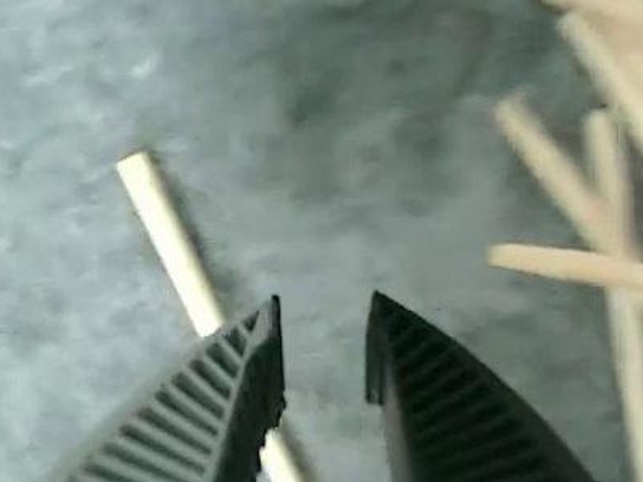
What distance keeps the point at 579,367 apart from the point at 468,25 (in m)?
0.08

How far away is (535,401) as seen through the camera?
159 millimetres

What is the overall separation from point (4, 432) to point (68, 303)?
3.6 cm

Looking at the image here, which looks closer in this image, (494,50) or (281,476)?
(494,50)

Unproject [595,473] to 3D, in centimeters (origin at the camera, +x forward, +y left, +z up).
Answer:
(16.3, -6.2, -5.2)

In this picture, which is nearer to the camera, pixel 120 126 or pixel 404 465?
pixel 404 465

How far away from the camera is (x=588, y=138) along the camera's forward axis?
0.14 meters

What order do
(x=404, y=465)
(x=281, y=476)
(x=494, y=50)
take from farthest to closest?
1. (x=281, y=476)
2. (x=494, y=50)
3. (x=404, y=465)

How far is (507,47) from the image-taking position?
5.39 inches

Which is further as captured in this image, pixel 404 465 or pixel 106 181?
pixel 106 181

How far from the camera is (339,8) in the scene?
136 mm

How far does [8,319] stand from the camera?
16.0 cm

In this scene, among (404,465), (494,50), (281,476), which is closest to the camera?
(404,465)

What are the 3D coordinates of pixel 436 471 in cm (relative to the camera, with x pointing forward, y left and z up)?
(9.0, -1.4, -2.8)

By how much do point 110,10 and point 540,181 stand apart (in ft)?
0.29

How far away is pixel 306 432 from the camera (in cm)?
16.4

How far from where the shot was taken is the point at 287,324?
6.17 inches

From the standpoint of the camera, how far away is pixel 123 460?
9.3 centimetres

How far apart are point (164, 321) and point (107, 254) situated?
1.8 centimetres

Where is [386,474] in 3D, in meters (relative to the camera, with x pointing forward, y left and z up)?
(0.166, -0.015, -0.053)

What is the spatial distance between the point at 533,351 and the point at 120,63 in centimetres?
10.3

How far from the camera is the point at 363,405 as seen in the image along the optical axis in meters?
0.16

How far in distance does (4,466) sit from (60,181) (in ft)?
0.23
